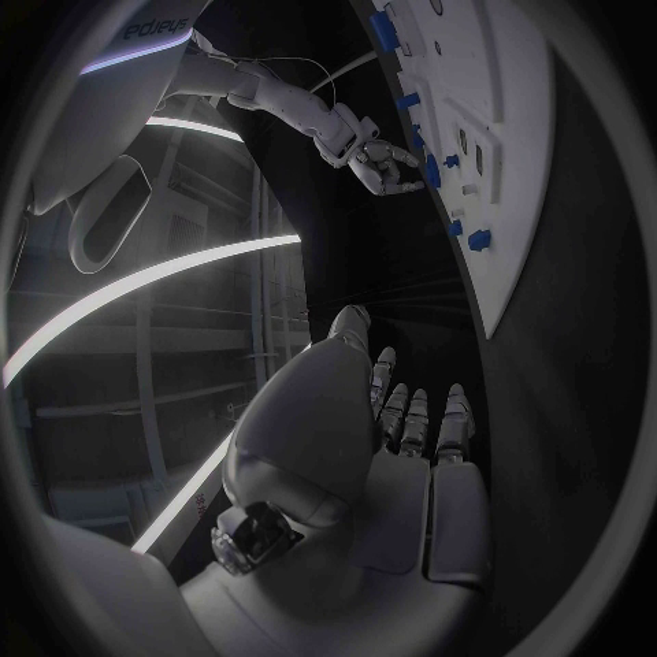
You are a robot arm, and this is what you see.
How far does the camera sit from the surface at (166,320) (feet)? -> 5.5
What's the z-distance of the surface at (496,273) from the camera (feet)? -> 0.5
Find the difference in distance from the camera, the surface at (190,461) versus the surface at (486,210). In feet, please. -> 5.5
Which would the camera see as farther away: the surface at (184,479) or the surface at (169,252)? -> surface at (169,252)
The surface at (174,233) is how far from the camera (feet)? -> 6.0
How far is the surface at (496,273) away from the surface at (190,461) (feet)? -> 9.7
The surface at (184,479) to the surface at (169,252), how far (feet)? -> 7.2
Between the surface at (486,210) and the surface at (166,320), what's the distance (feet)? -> 8.5
